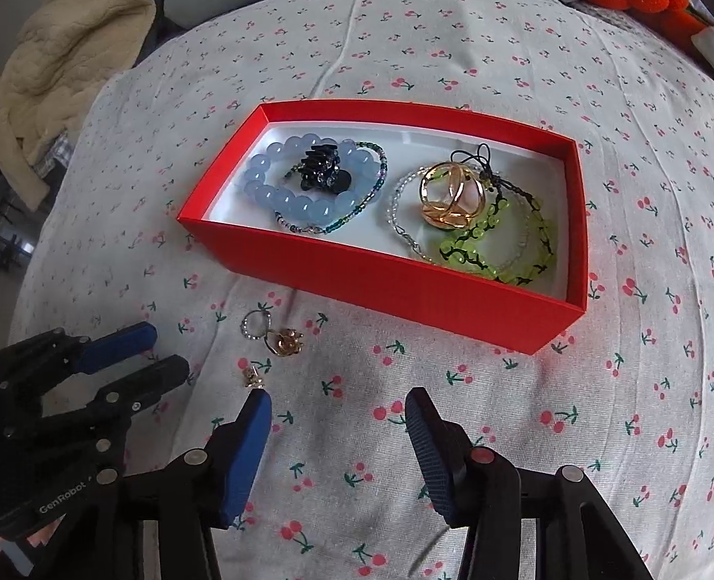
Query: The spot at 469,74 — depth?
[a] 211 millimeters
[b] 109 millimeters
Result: [a]
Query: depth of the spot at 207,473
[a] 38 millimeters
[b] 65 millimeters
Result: [b]
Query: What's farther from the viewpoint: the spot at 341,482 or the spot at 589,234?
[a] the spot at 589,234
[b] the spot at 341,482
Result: [a]
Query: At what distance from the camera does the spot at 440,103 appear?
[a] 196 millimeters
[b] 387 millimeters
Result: [a]
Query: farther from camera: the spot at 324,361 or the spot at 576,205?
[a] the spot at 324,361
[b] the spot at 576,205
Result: [a]
